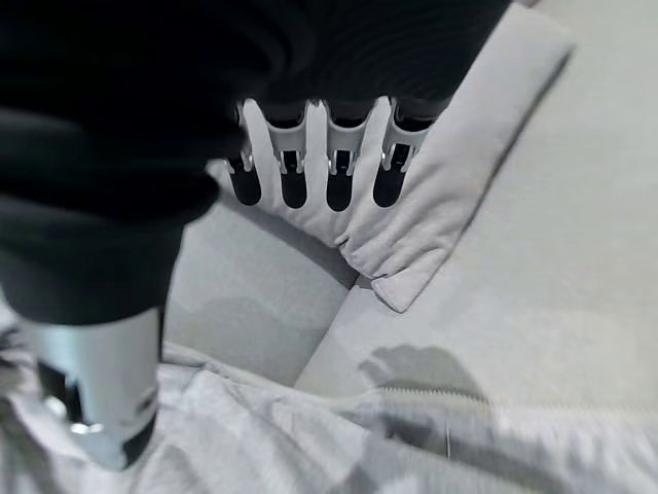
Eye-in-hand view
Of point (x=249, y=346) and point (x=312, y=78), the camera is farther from point (x=249, y=346).
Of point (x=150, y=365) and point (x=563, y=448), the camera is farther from point (x=563, y=448).
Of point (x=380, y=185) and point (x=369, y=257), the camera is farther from point (x=369, y=257).
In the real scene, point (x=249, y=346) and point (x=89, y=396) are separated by 45.7 centimeters, point to point.
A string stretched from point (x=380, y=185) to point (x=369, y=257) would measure 19.5 centimeters.
